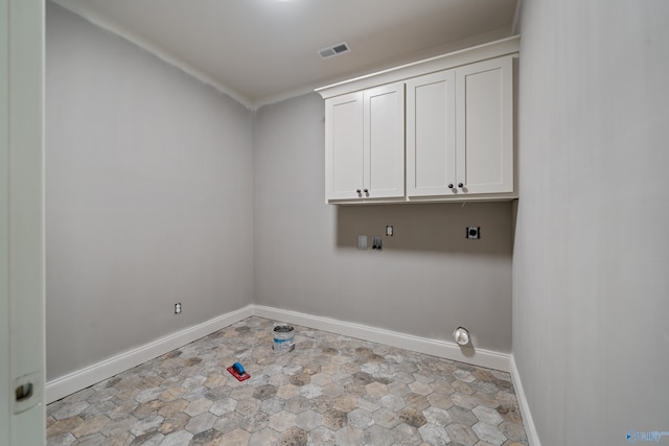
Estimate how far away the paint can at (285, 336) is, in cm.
266.4
